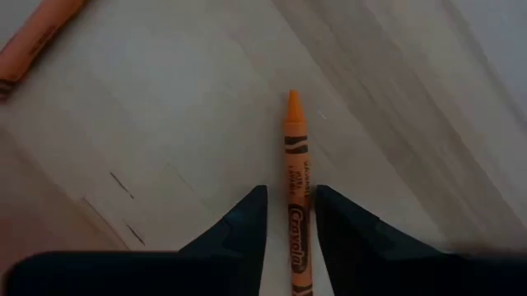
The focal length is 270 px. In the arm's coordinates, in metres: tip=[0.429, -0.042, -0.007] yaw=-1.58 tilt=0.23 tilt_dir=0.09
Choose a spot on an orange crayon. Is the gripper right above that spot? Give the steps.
Orange crayon: at (296, 197)
Spot straight below the gripper: (292, 194)
Gap right in the image ≈ 0.000 m
Gap up in the image ≈ 0.001 m
Image right, in the arm's axes = (cos(yaw), sin(yaw)) = (cos(-1.58), sin(-1.58)) = (-0.009, -1.000)
Image up, in the arm's axes = (-sin(yaw), cos(yaw)) = (1.000, -0.009)
Move = gap right × image right + gap up × image up = 0.000 × (-0.009, -1.000) + 0.001 × (1.000, -0.009) = (0.001, 0.000) m
Goal = tip + move = (0.429, -0.042) + (0.001, 0.000) = (0.430, -0.042) m
Distance to move = √(0.001² + 0.000²) = 0.001 m
Lined up (within 0.02 m)? 0.001 < 0.02, so yes
